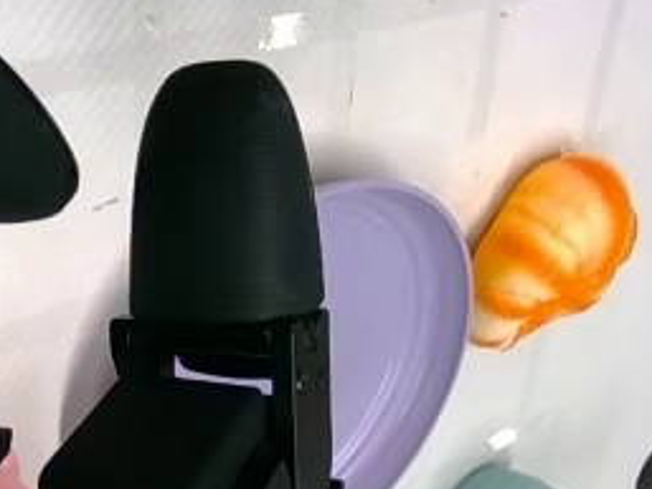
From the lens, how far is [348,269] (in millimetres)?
430

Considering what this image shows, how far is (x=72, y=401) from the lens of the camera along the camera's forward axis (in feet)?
1.180

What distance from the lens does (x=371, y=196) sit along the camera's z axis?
16.03 inches

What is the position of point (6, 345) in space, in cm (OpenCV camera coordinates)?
(-10.9, 3.4, 33.1)

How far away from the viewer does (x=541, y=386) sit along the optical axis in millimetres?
604

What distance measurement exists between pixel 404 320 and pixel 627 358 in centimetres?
25.8

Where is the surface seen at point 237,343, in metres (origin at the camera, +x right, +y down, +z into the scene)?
(-0.012, 0.013, 0.131)

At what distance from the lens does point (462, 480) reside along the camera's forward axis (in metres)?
0.583

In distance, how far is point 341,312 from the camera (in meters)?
0.438

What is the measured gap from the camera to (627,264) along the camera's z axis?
62.1 cm

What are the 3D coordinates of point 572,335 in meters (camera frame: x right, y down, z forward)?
(0.143, 0.055, 0.607)

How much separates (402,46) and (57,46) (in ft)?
0.513

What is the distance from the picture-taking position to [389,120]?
1.403 feet

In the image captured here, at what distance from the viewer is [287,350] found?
0.129 m

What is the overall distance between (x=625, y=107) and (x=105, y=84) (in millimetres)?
318

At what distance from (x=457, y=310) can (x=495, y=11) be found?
0.428ft

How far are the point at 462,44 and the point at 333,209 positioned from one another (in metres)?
0.097

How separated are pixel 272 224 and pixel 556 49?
385 millimetres
